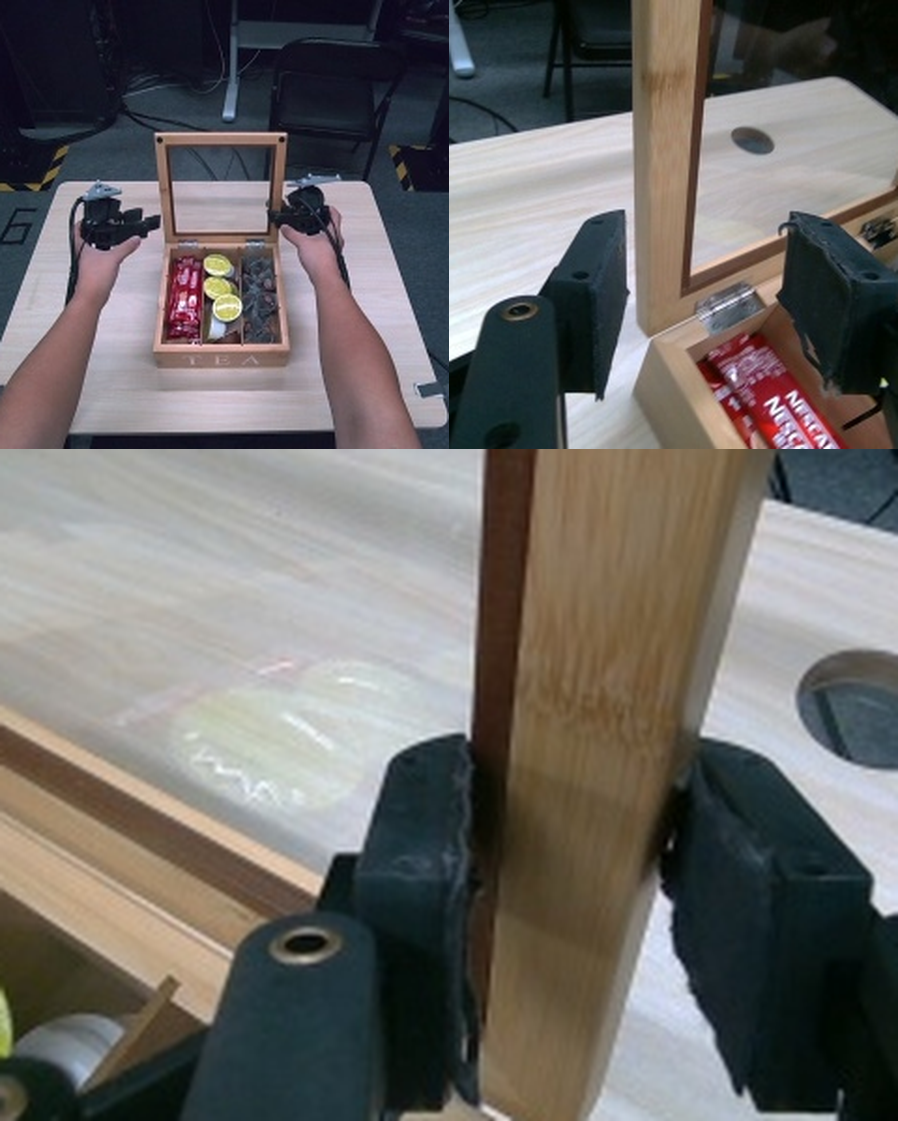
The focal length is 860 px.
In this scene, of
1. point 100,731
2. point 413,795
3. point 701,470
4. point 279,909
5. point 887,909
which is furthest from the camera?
point 100,731

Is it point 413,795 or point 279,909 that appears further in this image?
point 279,909

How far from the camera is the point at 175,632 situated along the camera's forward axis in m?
0.33

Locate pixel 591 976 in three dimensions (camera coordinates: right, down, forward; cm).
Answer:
(1.7, 2.3, 10.5)

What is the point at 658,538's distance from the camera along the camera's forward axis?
6.3cm

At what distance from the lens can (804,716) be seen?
277mm

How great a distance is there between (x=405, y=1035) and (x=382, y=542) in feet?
0.97

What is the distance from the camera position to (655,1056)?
22.3cm

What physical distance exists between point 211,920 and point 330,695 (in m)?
0.14

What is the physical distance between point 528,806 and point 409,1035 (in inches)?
1.11

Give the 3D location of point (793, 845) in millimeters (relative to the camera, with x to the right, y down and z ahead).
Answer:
(31, 5, 75)

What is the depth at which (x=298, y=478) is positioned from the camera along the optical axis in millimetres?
374

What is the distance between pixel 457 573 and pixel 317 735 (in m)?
0.09

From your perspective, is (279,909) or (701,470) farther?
(279,909)

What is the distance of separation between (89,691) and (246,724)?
0.212ft

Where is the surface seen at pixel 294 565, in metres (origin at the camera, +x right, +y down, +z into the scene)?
(-0.061, -0.087, 0.342)

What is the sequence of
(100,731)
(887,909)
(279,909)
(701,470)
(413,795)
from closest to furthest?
(701,470)
(413,795)
(279,909)
(887,909)
(100,731)

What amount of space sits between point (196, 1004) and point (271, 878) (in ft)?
0.10

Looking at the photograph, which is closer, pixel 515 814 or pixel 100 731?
pixel 515 814

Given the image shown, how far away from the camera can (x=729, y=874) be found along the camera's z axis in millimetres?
80

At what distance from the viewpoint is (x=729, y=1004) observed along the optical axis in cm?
8.1

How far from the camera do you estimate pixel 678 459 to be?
0.06 meters

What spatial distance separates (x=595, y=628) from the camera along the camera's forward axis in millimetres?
72
